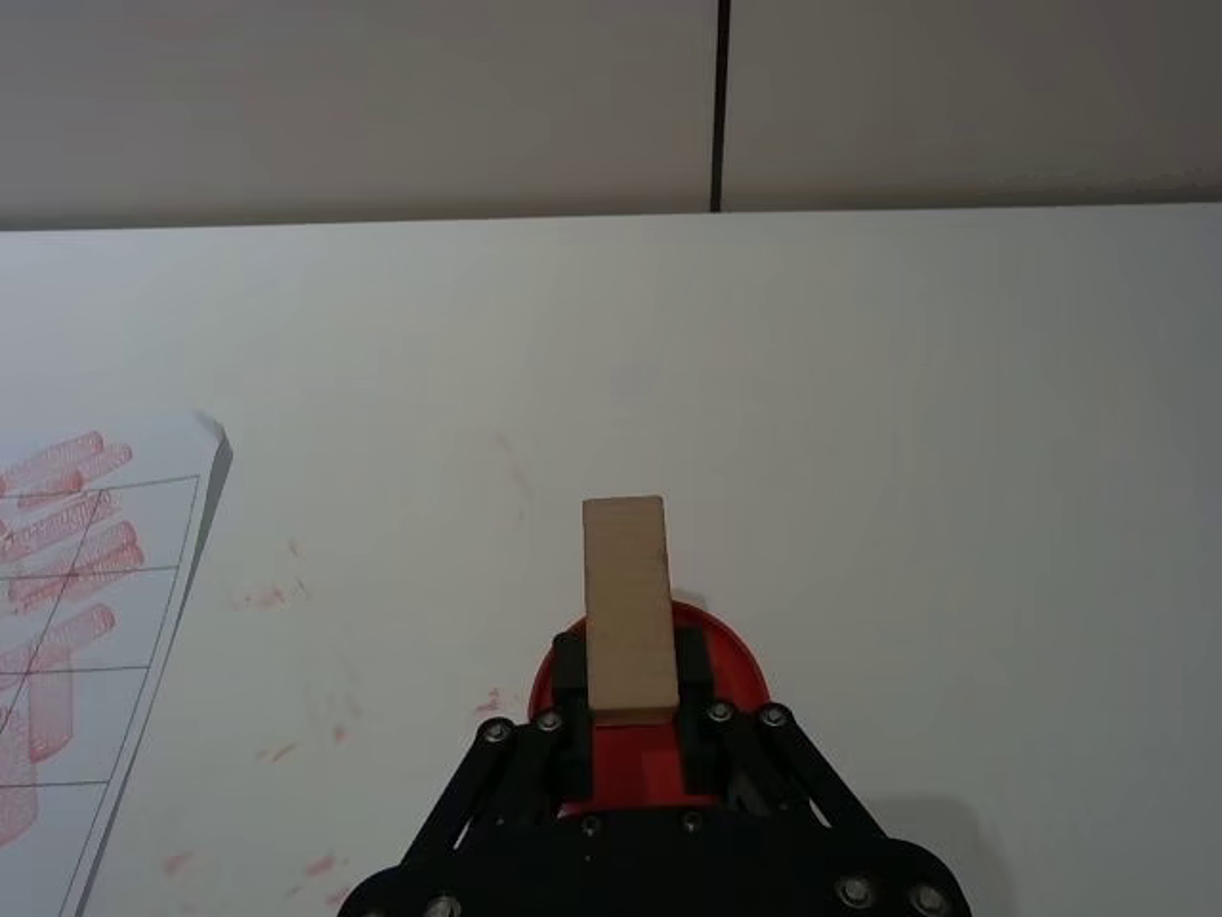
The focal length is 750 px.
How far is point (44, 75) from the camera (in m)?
0.299
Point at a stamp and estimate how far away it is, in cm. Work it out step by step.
Location: (629, 602)
Endpoints: (623, 497), (634, 722)
Apparent size = √((634 − 623)² + (722 − 497)²) = 225 px
Real size ≈ 4.9 cm
Distance = focal length × real size ÷ apparent size = 750 × 4.9 ÷ 225 = 16.3 cm
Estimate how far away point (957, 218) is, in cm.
29.7
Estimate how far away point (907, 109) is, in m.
0.274
